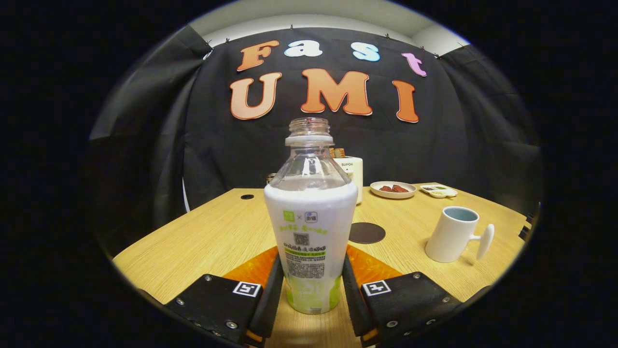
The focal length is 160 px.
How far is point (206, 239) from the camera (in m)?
0.252
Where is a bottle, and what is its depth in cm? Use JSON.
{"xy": [310, 191], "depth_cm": 8.1}
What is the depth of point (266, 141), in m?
0.688
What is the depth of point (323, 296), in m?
0.102
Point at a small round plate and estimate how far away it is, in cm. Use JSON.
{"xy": [385, 184], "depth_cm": 63.0}
